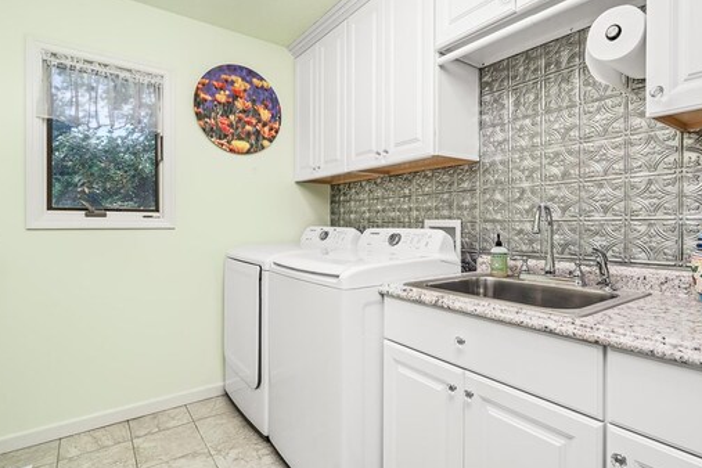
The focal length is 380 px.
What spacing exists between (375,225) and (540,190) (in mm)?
1152

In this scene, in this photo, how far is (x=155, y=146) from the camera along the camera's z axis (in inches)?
93.1

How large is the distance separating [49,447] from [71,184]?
1.36 meters

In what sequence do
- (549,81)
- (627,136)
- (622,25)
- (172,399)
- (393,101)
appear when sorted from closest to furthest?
(622,25) → (627,136) → (549,81) → (393,101) → (172,399)

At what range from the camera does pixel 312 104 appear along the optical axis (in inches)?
102

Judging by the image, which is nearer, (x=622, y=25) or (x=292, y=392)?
(x=622, y=25)

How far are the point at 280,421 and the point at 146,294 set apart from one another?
1.17m

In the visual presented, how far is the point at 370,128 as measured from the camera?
2067mm

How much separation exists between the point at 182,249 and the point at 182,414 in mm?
982

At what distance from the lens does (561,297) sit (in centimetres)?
143

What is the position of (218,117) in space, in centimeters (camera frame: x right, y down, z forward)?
(-87, -78, 254)

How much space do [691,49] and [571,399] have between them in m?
0.96

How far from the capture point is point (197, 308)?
251 cm

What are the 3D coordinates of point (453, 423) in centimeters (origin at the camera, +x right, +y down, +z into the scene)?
(33, 60, 121)

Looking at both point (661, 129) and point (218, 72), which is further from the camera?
point (218, 72)

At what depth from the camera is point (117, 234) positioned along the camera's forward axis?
2.26 metres

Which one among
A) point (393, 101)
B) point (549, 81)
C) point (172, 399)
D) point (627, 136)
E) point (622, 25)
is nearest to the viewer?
point (622, 25)

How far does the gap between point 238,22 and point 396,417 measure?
2.47 m

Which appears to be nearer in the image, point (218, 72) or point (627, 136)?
point (627, 136)

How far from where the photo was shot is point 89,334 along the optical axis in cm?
220

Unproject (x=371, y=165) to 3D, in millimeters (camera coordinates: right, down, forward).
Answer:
(118, -379, 2081)

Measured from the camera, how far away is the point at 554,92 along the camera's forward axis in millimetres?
1555

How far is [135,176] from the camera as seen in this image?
2311 millimetres
